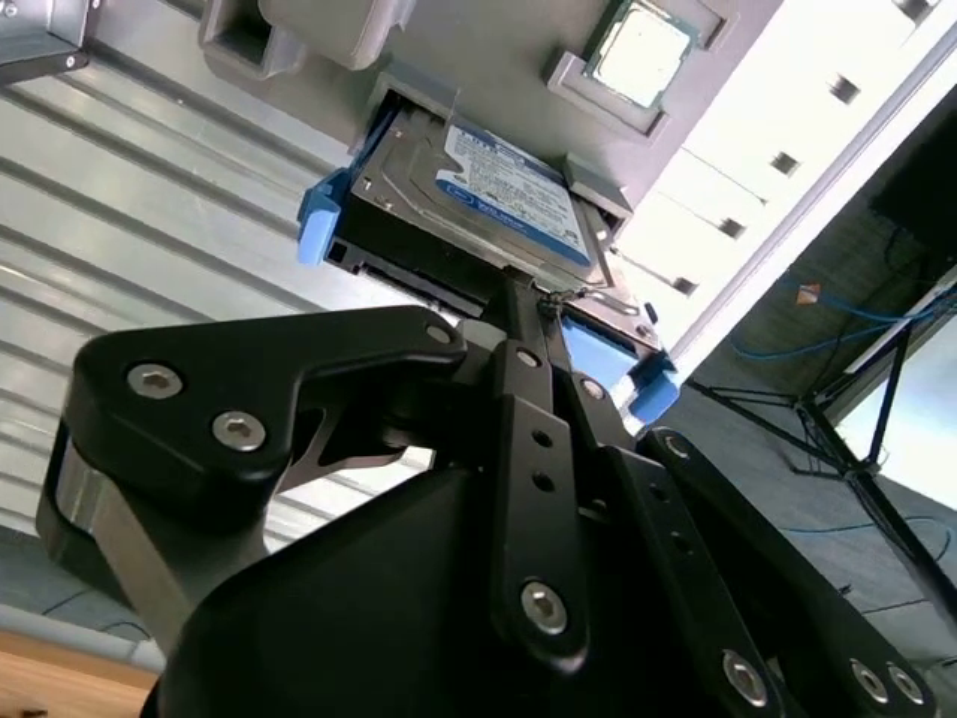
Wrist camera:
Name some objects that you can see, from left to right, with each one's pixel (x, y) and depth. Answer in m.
hard drive: [455, 181]; 0.194 m
silver processor chip: [645, 47]; 0.251 m
black metal stand: [823, 443]; 1.160 m

